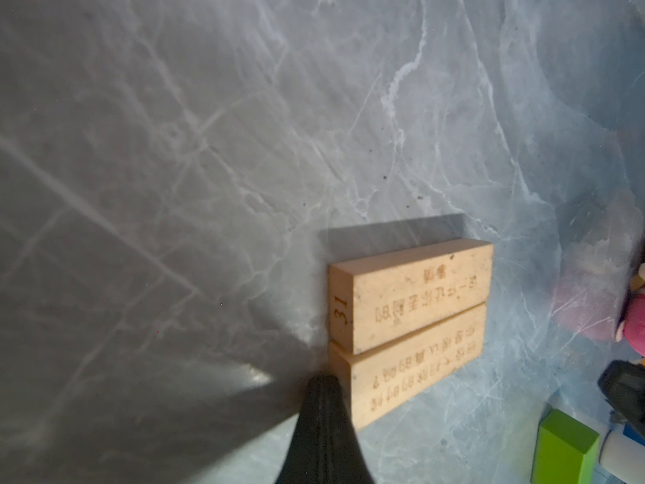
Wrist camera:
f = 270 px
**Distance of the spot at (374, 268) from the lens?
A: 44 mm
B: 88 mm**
B

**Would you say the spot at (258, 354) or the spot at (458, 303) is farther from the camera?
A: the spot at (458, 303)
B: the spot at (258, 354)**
A

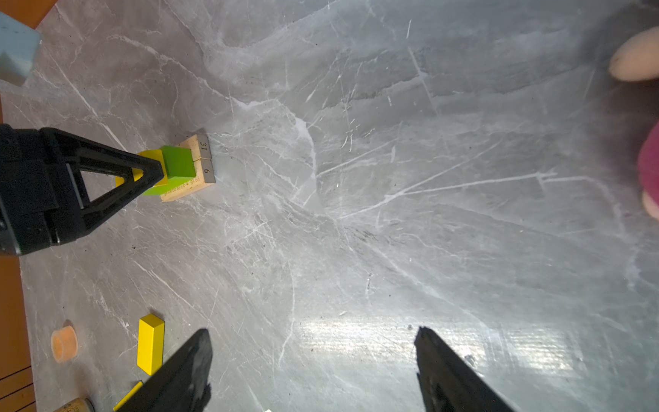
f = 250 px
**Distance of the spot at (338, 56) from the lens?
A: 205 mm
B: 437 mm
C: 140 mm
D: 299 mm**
A

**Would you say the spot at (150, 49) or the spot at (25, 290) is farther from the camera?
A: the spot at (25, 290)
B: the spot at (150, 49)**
A

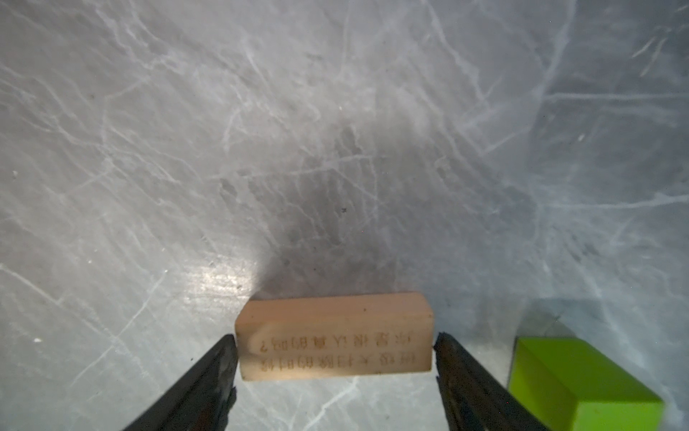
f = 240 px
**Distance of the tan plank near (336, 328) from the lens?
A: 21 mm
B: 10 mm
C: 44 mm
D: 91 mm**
D

